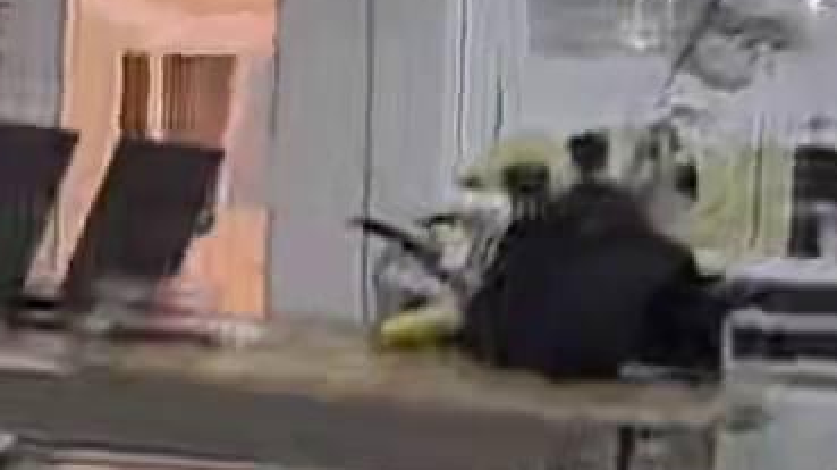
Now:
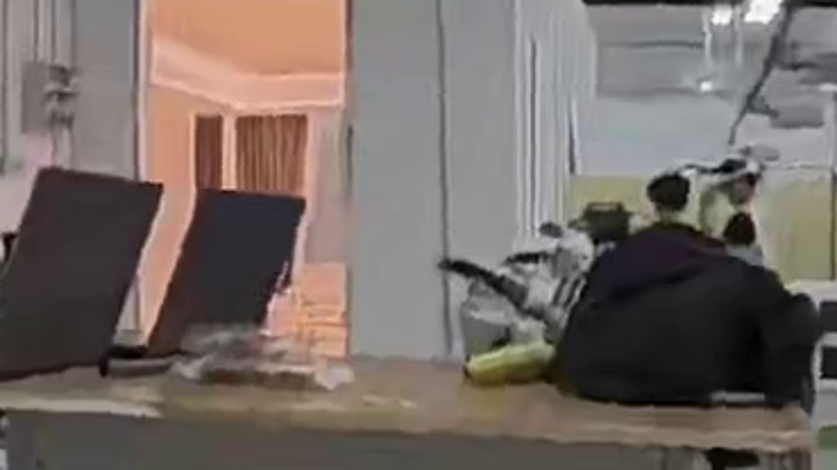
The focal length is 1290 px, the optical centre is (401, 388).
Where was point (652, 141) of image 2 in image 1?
[579, 97]
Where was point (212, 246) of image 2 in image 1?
[127, 196]
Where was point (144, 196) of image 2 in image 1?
[60, 144]
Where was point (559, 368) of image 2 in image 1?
[470, 336]
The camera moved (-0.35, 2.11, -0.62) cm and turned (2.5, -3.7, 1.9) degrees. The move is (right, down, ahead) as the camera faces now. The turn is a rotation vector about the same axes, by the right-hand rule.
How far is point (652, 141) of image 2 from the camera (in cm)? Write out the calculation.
Match in image 1: (579, 97)
Lens distortion: small
With the camera's turn undone = (579, 97) rotated by (-2.5, 3.7, -1.9) degrees = (654, 146)
Disparity in y = 146 − 141 = 5 px, too small to triangulate
Depth ≈ 769.8 cm
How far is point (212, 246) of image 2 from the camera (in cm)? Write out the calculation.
Match in image 1: (127, 196)
Lens distortion: small
With the camera's turn undone = (127, 196) rotated by (-2.5, 3.7, -1.9) degrees = (209, 263)
Disparity in y = 263 − 246 = 17 px
Pixels from centre = 263 − 388 = -125 px
Depth = (focal length × move down − pixels from centre × move ahead) / disparity = (1290 × 2.11 − (-125) × (-0.62)) / 17 = (2721.9 − 77.5) / 17 = 2644.4 / 17 = 155.6 cm
